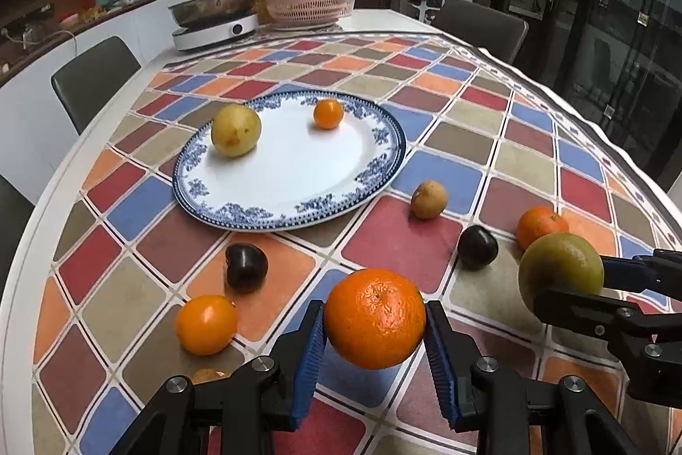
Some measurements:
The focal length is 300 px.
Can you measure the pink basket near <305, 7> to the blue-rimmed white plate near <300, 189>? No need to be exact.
The direct distance between the pink basket and the blue-rimmed white plate works out to 613 mm.

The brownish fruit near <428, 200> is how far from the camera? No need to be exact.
Looking through the camera, the brownish fruit near <428, 200> is about 204 mm away.

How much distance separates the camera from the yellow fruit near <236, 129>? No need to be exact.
Along the camera's viewing axis, the yellow fruit near <236, 129> is 226 mm out.

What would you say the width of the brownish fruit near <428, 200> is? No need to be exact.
Measured across, the brownish fruit near <428, 200> comes to 25 mm.

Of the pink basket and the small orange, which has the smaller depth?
Between the pink basket and the small orange, the one more in the foreground is the small orange.

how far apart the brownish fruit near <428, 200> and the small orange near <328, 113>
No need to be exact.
The distance of the brownish fruit near <428, 200> from the small orange is about 141 mm.

